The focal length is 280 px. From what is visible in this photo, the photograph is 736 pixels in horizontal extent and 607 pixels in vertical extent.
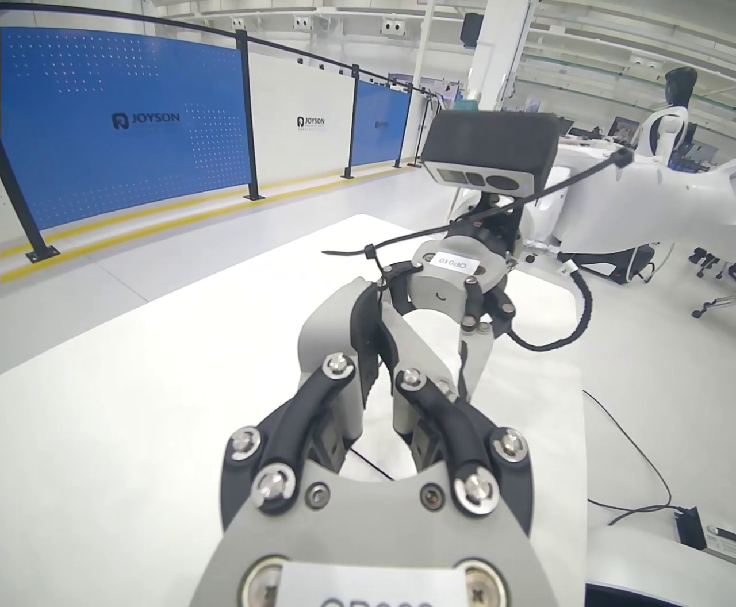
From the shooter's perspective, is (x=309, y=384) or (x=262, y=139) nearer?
(x=309, y=384)

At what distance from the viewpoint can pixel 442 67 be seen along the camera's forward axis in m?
4.374

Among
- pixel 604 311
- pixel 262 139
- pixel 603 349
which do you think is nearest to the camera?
pixel 603 349

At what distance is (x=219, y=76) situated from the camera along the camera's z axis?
1.736 metres

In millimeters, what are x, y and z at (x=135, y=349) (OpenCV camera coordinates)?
(-289, 55, 321)

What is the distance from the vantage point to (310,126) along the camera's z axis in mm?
2573

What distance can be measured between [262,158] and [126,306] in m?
1.717

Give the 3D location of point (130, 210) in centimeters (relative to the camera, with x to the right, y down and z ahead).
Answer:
(-156.9, -60.4, 168.9)

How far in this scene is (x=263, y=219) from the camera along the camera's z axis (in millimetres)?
2139

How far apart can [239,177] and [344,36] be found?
160.28 inches

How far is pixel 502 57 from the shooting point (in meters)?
3.479

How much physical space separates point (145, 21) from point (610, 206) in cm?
230.1

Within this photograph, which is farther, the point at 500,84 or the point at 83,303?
the point at 500,84

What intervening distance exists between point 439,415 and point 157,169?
2355mm

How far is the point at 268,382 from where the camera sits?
32.1 cm

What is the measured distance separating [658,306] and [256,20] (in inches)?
232.21

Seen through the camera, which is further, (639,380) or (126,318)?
(639,380)

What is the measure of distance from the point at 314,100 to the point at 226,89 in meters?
0.899

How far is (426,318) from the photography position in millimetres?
460

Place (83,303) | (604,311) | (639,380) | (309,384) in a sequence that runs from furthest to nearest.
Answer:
(604,311)
(639,380)
(83,303)
(309,384)

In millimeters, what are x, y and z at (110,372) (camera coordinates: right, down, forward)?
(-296, 77, 293)

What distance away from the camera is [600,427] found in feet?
3.606

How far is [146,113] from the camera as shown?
1516mm
